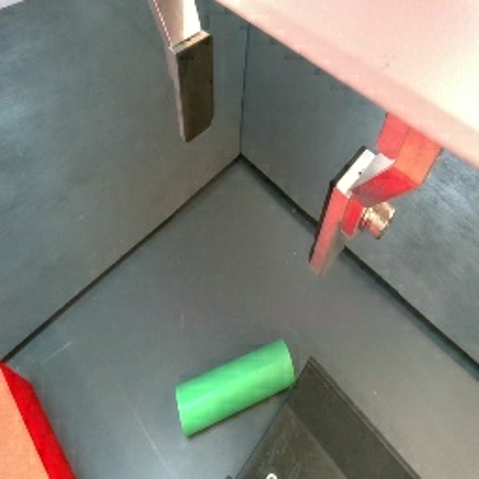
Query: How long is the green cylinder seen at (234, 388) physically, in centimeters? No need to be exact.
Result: 10 centimeters end to end.
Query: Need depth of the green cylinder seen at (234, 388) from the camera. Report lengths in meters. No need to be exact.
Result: Roughly 0.24 meters from the viewpoint.
